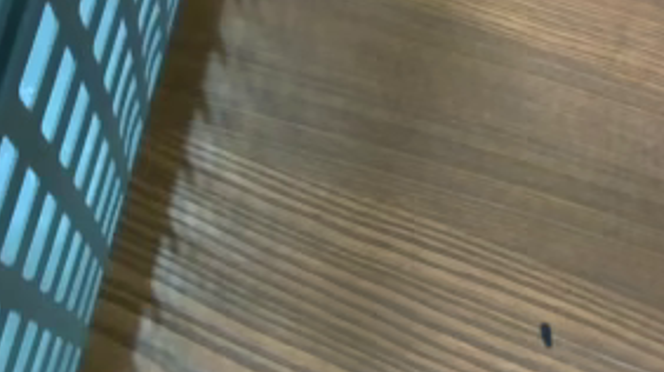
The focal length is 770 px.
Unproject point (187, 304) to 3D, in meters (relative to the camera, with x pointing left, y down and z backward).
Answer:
(0.074, 0.061, -0.386)

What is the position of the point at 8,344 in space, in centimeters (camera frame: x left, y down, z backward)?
(9.3, 4.5, -21.2)

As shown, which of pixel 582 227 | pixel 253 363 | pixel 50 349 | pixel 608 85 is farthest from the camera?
pixel 608 85

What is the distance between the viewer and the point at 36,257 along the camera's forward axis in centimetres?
22.2

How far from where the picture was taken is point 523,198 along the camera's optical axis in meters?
0.415

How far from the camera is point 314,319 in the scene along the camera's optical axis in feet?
1.272

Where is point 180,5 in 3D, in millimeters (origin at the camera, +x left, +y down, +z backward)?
(87, -102, -439)

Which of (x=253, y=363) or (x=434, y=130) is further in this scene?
(x=434, y=130)

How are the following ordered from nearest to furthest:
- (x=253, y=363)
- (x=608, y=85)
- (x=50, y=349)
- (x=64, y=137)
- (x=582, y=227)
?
1. (x=64, y=137)
2. (x=50, y=349)
3. (x=253, y=363)
4. (x=582, y=227)
5. (x=608, y=85)

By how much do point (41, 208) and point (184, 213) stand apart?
0.185 m

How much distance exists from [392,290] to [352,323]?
0.027m

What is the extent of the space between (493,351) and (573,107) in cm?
14.6

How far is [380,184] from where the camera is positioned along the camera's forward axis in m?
0.413

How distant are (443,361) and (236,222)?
12.9 cm

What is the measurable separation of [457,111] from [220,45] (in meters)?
0.137

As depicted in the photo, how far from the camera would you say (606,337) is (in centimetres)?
39.4

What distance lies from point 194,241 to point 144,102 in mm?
80

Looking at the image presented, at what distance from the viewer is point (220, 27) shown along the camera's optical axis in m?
0.437

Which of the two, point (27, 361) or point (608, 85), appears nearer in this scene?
point (27, 361)

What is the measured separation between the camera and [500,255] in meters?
0.404

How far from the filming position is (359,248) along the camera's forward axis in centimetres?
40.1

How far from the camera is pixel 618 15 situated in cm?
45.5
